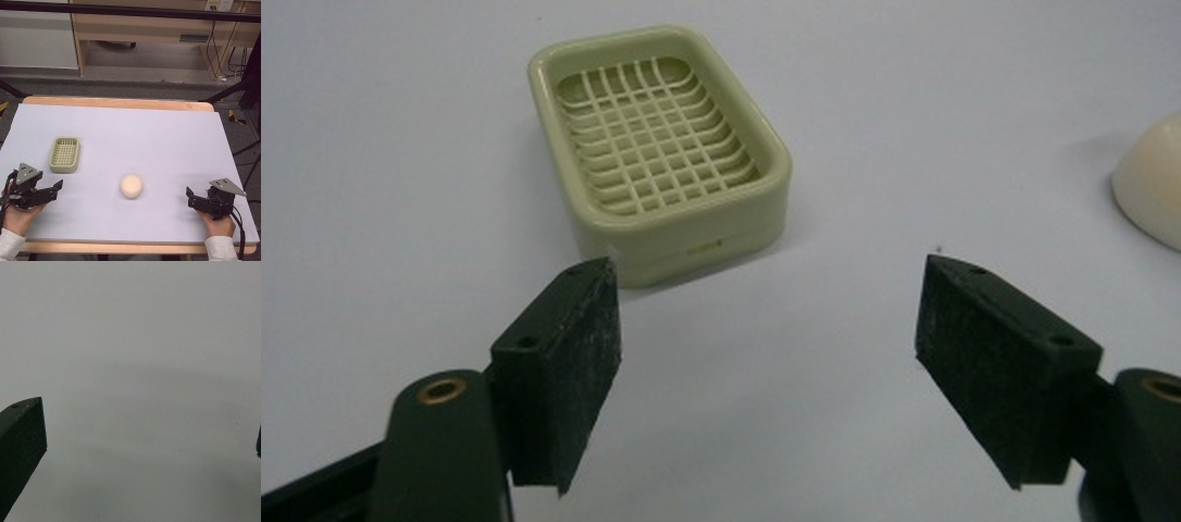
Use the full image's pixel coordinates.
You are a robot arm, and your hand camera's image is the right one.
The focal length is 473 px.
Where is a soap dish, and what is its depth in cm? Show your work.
Pixel: (661, 146)
Endpoints: (561, 179), (761, 116)
Size in the image = √((761 - 561)² + (179 - 116)²) = 210 px
True size ≈ 8.4 cm
Distance = focal length × true size / size in the image = 473 × 8.4 / 210 = 18.9 cm
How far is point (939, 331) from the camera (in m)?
0.092
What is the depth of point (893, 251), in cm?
19.7
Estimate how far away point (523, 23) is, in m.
0.290
